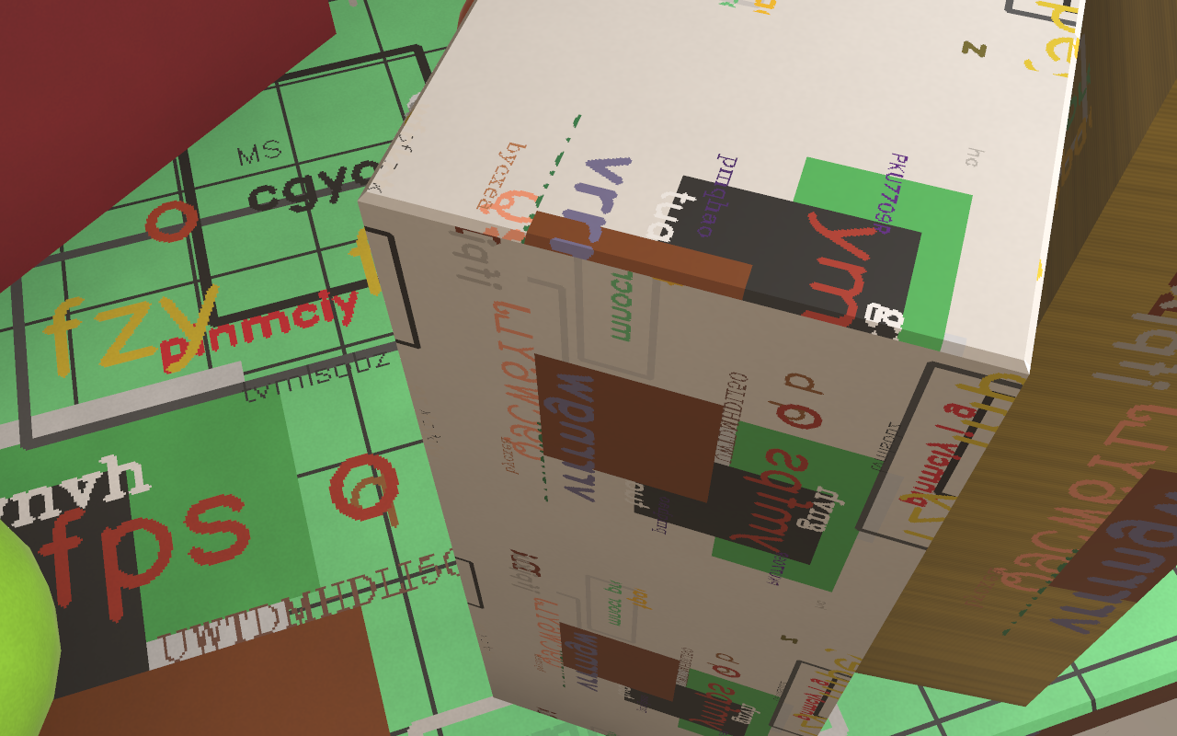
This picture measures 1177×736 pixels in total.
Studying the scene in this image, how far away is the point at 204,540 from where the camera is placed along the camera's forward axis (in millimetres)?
277

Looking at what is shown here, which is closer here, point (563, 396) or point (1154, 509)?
point (563, 396)

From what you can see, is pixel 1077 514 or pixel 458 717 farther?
pixel 458 717

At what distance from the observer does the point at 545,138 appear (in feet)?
0.385

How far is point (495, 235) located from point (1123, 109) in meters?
0.070

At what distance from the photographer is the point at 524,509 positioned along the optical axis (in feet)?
0.536

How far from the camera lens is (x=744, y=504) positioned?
14.0 cm

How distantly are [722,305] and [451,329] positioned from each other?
3.5cm

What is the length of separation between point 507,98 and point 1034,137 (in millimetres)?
55

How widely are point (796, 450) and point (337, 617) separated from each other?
0.557 feet

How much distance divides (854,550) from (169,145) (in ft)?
0.888

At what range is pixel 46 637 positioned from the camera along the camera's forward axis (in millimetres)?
227

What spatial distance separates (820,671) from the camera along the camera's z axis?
6.98 inches

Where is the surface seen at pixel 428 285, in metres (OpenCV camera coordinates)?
(-0.017, -0.009, 0.123)

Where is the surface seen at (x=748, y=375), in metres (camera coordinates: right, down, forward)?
(0.016, 0.001, 0.117)

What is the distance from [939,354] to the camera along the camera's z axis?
10.4cm

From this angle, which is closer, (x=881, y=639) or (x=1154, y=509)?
(x=1154, y=509)

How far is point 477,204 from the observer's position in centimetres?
11.3

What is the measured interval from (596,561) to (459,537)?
0.024 metres

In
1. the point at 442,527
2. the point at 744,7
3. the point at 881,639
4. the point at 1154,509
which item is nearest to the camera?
the point at 744,7

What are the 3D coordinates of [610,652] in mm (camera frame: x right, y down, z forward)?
(4, 51, 203)

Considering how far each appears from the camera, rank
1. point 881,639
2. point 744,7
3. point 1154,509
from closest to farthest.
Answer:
1. point 744,7
2. point 1154,509
3. point 881,639

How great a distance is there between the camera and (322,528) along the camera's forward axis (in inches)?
10.96
